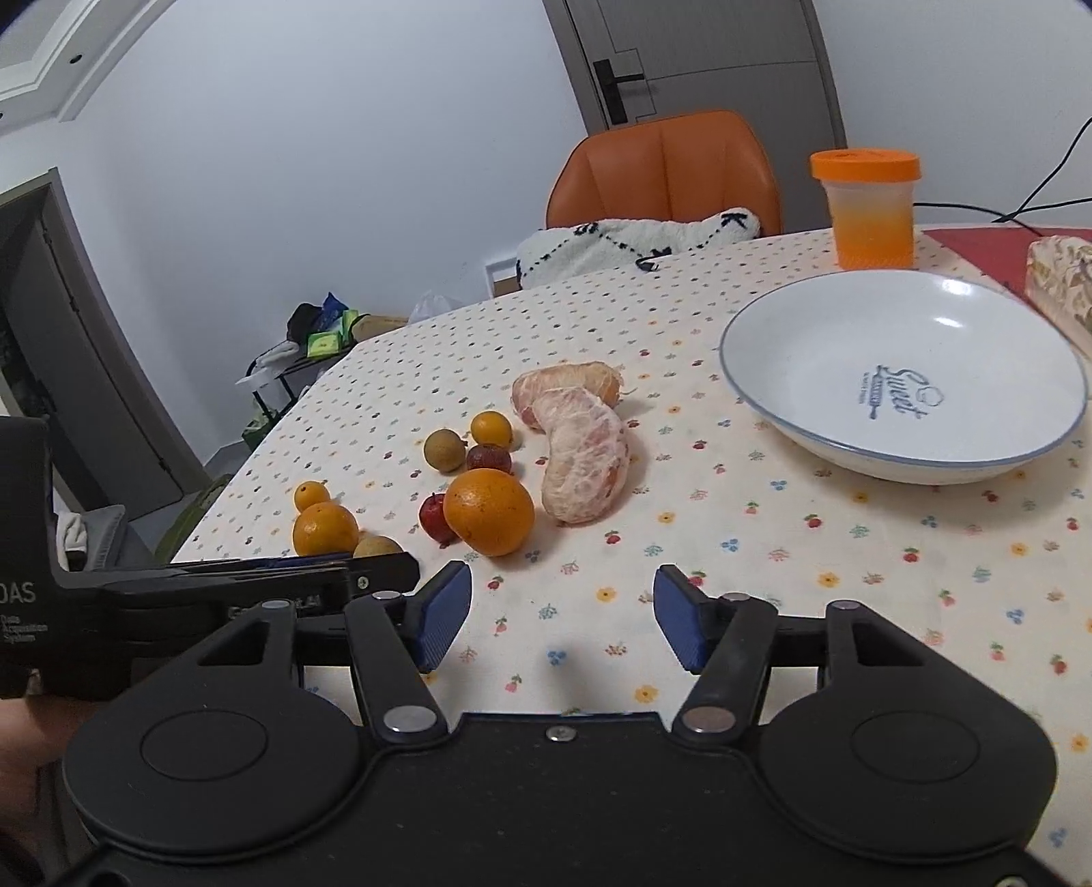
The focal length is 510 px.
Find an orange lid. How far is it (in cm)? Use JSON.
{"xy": [847, 164], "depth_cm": 31.0}
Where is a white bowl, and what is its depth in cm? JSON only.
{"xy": [912, 376], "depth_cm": 23.5}
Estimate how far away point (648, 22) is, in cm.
117.4
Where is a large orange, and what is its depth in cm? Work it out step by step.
Position in the image: (486, 506)
Opposite edges: (455, 479), (524, 540)
Span in pixels = √((524 - 455)² + (540 - 479)²) = 92 px
Physical span ≈ 4.1 cm
Depth = focal length × physical span / span in pixels = 510 × 4.1 / 92 = 22.7 cm
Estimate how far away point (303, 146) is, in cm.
149.5
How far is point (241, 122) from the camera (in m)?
1.414
